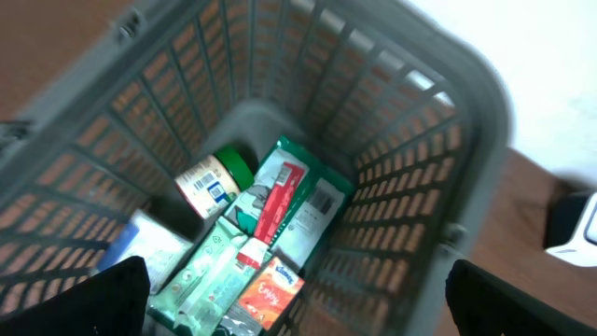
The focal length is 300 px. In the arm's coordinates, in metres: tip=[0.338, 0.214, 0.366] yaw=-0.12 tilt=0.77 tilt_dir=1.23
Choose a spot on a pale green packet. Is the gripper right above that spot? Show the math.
Pale green packet: at (225, 241)
Spot straight below the gripper: (247, 263)
Error right in the image ~ -0.031 m
Error up in the image ~ 0.029 m
Image right, in the arm's axes = (cos(yaw), sin(yaw)) = (cos(-0.12), sin(-0.12)) = (0.993, -0.120)
Image up, in the arm's axes = (-sin(yaw), cos(yaw)) = (0.120, 0.993)
Move = error right * image right + error up * image up = -0.031 * (0.993, -0.120) + 0.029 * (0.120, 0.993) = (-0.027, 0.033) m
New position = tip + move = (0.338, 0.214) + (-0.027, 0.033) = (0.311, 0.247) m
Distance to move = sqrt((-0.027)**2 + 0.033**2) = 0.043 m
Lined up (within 0.02 m)? 0.043 >= 0.02, so no
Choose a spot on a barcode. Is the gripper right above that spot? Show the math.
Barcode: at (320, 200)
Spot straight below the gripper: (247, 263)
Error right in the image ~ 0.102 m
Error up in the image ~ 0.091 m
Image right, in the arm's axes = (cos(yaw), sin(yaw)) = (cos(-0.12), sin(-0.12)) = (0.993, -0.120)
Image up, in the arm's axes = (-sin(yaw), cos(yaw)) = (0.120, 0.993)
Move = error right * image right + error up * image up = 0.102 * (0.993, -0.120) + 0.091 * (0.120, 0.993) = (0.112, 0.078) m
New position = tip + move = (0.338, 0.214) + (0.112, 0.078) = (0.450, 0.292) m
Distance to move = sqrt(0.112**2 + 0.078**2) = 0.136 m
Lined up (within 0.02 m)? 0.136 >= 0.02, so no
